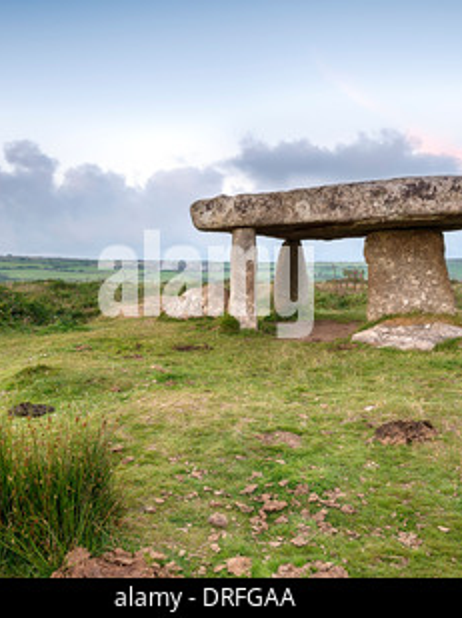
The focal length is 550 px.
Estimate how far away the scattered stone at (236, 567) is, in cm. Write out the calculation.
Endpoints: (224, 566), (252, 566)
Real size: about 15.3 cm
Size in pixels = 252 - 224 = 28 px
Depth = focal length * real size / size in pixels = 550 * 15.3 / 28 = 300.5 cm
